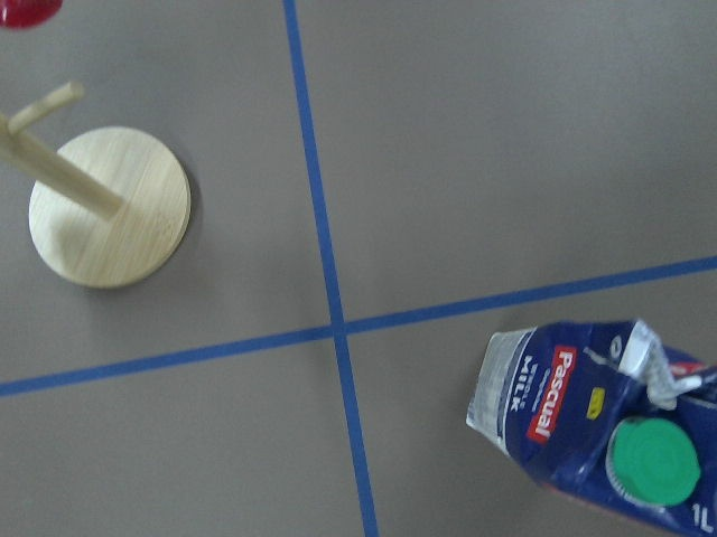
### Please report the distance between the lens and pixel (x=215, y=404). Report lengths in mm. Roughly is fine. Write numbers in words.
Three hundred ninety-three millimetres

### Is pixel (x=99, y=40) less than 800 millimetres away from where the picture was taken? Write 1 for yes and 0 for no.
1

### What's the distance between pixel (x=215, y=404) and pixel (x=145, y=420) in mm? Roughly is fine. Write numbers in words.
Fifty-four millimetres

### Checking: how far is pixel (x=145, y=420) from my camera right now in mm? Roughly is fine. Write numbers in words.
Three hundred ninety-three millimetres

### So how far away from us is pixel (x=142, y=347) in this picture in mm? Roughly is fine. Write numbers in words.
Four hundred two millimetres

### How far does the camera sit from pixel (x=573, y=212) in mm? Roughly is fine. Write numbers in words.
Four hundred twelve millimetres

